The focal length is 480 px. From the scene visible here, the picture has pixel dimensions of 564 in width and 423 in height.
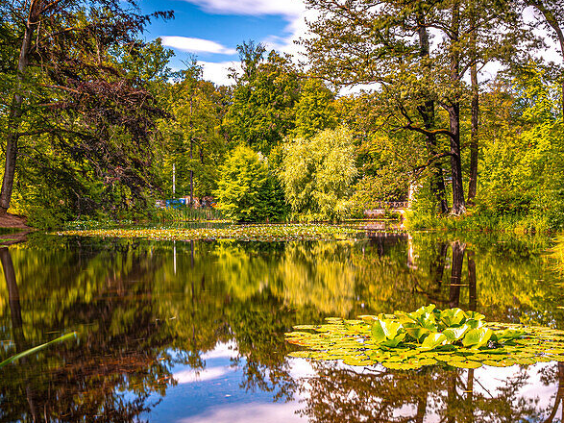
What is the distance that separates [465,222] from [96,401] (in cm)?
1982

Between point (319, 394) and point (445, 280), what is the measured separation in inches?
238

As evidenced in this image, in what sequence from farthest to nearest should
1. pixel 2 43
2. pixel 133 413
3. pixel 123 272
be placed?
pixel 2 43 → pixel 123 272 → pixel 133 413

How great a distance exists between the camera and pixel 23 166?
22.2 metres

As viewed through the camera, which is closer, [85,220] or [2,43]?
[2,43]

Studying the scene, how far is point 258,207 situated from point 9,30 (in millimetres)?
17905

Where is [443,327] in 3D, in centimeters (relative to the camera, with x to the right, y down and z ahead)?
(166, 121, 498)

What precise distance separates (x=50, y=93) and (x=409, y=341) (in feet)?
67.8

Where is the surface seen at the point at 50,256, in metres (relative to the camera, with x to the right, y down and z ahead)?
(-6.43, 1.25, 12.97)

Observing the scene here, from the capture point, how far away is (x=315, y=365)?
14.9ft

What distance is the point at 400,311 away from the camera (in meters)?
5.92

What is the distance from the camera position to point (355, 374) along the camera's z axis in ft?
13.8

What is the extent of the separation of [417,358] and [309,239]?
15606mm

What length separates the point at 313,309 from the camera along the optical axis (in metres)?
7.02

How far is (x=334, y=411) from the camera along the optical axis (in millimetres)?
3408

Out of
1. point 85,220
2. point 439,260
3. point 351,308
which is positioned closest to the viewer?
point 351,308

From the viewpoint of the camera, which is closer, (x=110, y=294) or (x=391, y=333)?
(x=391, y=333)

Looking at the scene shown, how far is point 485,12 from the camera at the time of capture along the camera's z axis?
1930cm

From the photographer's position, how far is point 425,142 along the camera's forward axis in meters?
22.8

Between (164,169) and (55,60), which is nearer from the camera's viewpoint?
(55,60)

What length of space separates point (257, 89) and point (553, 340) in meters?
44.4

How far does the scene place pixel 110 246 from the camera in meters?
16.3

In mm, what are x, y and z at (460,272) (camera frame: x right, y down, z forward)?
(3672, 1288, 10090)
